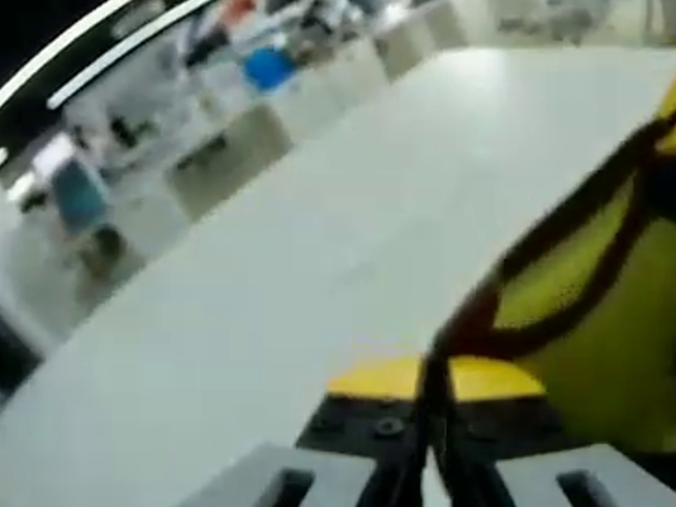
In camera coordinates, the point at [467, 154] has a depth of 59.4 cm.
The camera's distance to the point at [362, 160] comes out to 77.2 cm.
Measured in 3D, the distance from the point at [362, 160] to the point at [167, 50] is 676.5 cm.
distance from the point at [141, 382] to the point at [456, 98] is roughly 83.3 cm
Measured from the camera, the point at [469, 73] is 86.8 cm away.
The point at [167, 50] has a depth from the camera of 582.7 cm.
